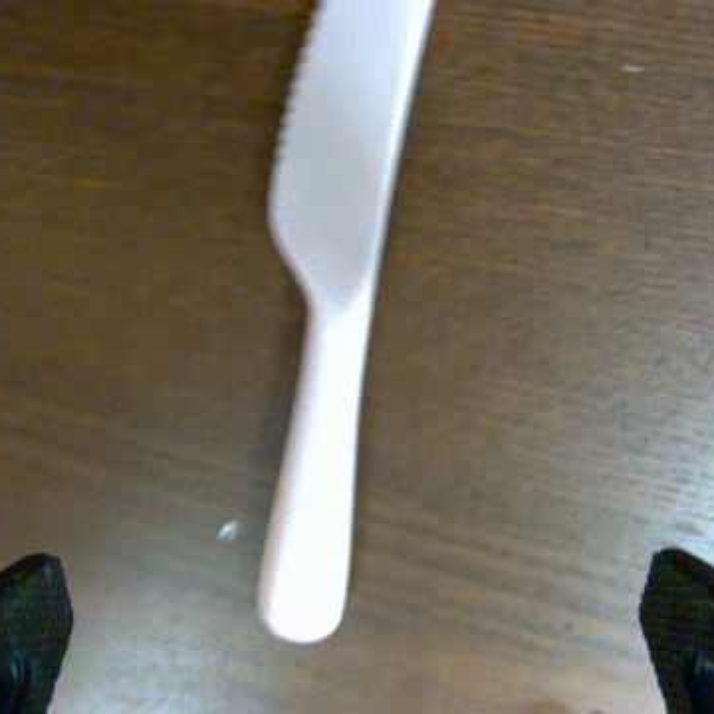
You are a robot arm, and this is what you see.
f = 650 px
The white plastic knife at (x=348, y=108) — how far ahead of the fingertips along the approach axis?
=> 5.6 cm
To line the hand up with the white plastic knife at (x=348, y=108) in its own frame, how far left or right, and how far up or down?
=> left: 0.2 cm, then up: 6.2 cm
